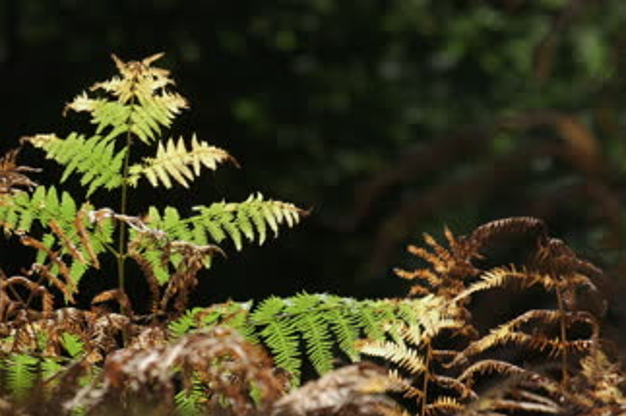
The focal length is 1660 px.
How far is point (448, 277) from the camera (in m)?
1.47
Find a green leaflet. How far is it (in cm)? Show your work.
Pixel: (314, 326)
Edge pixels: (169, 327), (433, 320)
Size in pixels = sqrt((433 - 169)^2 + (327 - 320)^2) = 264 px
Real size: about 24.4 cm
Distance = focal length * real size / size in pixels = 1660 * 24.4 / 264 = 153.4 cm
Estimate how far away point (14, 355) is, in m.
1.44
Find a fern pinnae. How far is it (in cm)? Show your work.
Pixel: (280, 335)
Edge pixels: (264, 300), (297, 382)
Size in pixels = sqrt((297 - 264)^2 + (382 - 300)^2) = 88 px
Real size: about 8.2 cm
Distance = focal length * real size / size in pixels = 1660 * 8.2 / 88 = 154.7 cm
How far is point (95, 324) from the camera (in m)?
1.42
